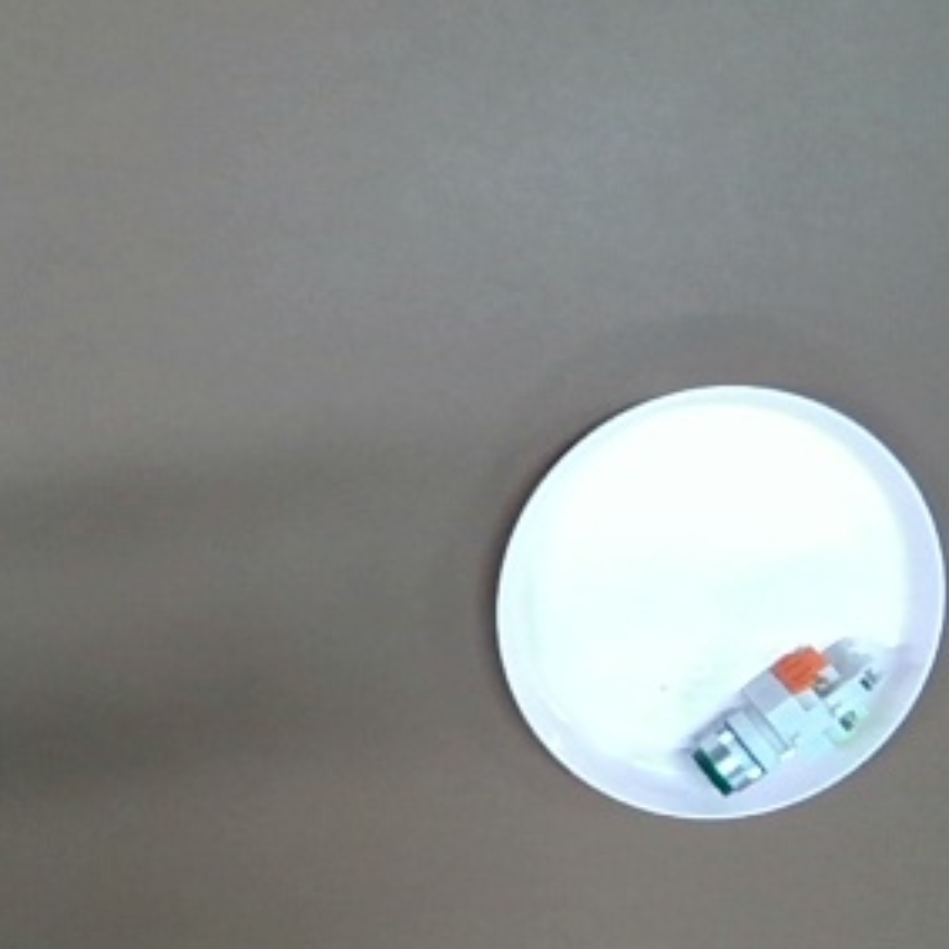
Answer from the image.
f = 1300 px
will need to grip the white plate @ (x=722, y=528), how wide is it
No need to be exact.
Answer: 185 mm or so.
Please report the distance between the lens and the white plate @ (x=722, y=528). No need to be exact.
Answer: Depth: 540 mm.
